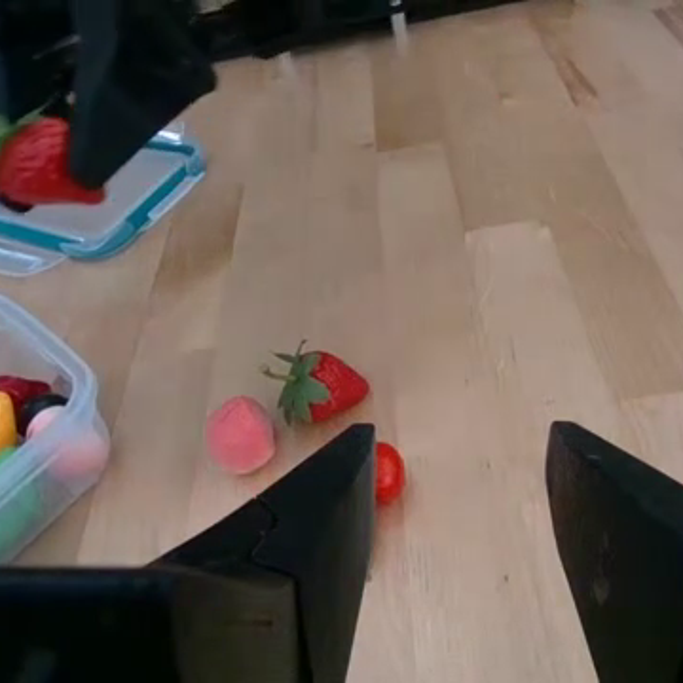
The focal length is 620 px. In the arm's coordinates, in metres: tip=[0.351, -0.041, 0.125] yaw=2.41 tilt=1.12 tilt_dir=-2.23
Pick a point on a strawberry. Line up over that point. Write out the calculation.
Strawberry: pixel (325, 386)
Going straight down, the gripper lands at: (502, 677)
Gap right in the image ≈ -0.063 m
Gap up in the image ≈ 0.110 m
Image right, in the arm's axes = (cos(yaw), sin(yaw)) = (cos(2.41), sin(2.41)) = (-0.744, 0.668)
Image up, in the arm's axes = (-sin(yaw), cos(yaw)) = (-0.668, -0.744)
Move = gap right * image right + gap up * image up = -0.063 * (-0.744, 0.668) + 0.110 * (-0.668, -0.744) = (-0.027, -0.124) m
Target = tip + move = (0.351, -0.041) + (-0.027, -0.124) = (0.324, -0.165) m
Length of the move = sqrt((-0.027)^2 + (-0.124)^2) = 0.127 m
Lined up before moving (within 0.02 m)? 0.127 >= 0.02, so no
